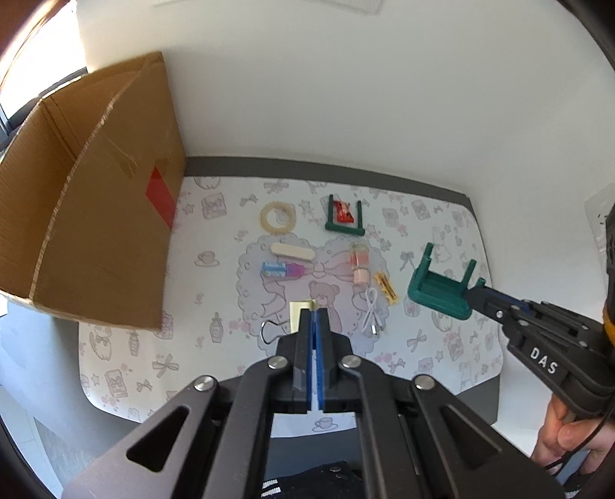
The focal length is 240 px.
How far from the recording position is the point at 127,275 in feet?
0.594

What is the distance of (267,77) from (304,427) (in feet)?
1.549

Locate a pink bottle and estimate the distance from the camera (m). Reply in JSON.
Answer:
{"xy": [359, 263], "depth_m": 0.340}

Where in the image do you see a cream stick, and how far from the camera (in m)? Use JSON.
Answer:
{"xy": [292, 250], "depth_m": 0.328}

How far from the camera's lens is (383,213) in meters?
0.382

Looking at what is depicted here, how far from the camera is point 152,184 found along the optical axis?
23.8cm

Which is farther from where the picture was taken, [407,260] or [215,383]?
[407,260]

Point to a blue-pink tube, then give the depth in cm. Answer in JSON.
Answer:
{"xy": [282, 270], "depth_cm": 31.6}

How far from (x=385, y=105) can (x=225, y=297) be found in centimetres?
38.2

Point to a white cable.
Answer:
(372, 316)

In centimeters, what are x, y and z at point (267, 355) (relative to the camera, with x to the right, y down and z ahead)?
(-5.5, 12.7, 27.5)

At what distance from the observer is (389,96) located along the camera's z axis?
0.982 feet

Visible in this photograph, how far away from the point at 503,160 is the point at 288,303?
0.509m

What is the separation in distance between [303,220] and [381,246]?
12.7cm

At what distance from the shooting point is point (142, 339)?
24.3 cm

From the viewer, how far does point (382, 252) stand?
356 mm

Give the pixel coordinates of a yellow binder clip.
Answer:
(295,316)

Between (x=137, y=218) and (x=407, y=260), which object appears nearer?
(x=137, y=218)

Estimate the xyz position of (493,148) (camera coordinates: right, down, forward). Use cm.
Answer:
(39.3, -22.9, 35.8)

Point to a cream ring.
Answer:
[277,218]

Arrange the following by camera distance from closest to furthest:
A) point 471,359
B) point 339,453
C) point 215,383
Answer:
1. point 215,383
2. point 339,453
3. point 471,359

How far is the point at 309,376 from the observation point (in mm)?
75

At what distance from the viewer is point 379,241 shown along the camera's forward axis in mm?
362
